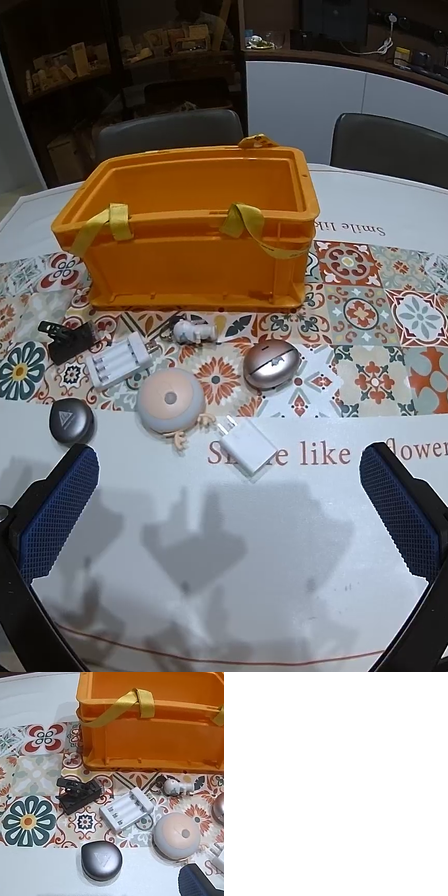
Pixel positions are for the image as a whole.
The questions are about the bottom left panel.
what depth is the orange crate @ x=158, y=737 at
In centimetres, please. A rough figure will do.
34 centimetres.
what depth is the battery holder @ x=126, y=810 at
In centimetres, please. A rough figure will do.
35 centimetres.
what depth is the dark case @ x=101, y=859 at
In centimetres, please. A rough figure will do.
29 centimetres.
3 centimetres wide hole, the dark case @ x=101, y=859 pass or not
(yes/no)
No.
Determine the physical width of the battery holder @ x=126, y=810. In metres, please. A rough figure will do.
0.05 metres.
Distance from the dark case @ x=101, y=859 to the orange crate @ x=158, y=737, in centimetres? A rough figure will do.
21 centimetres.
